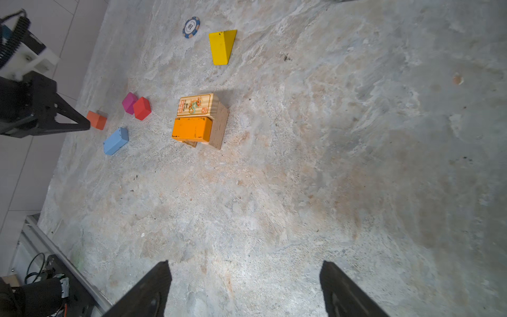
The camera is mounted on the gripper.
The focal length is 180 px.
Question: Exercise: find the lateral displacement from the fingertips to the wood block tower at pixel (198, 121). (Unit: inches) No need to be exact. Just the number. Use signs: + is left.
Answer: 2

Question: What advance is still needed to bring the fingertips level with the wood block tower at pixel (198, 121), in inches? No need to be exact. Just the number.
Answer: 7

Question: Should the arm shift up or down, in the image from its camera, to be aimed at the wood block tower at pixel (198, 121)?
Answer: up

